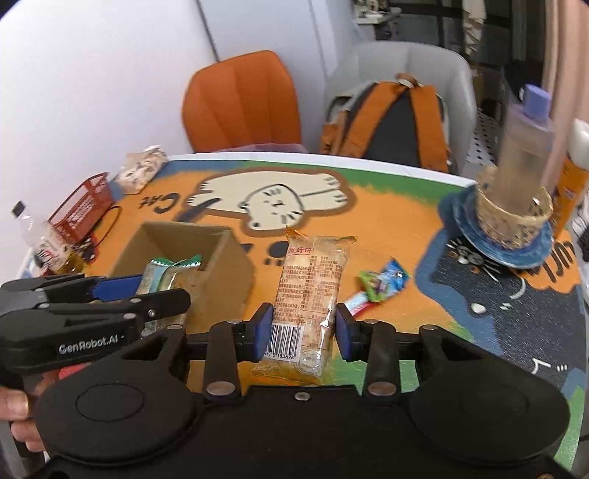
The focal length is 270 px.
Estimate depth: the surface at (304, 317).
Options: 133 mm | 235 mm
133 mm

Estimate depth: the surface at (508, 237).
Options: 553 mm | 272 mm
272 mm

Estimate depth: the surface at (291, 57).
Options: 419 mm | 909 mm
909 mm

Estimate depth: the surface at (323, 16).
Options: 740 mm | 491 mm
740 mm

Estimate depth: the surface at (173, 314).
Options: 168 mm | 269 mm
168 mm

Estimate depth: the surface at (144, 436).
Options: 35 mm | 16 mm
35 mm

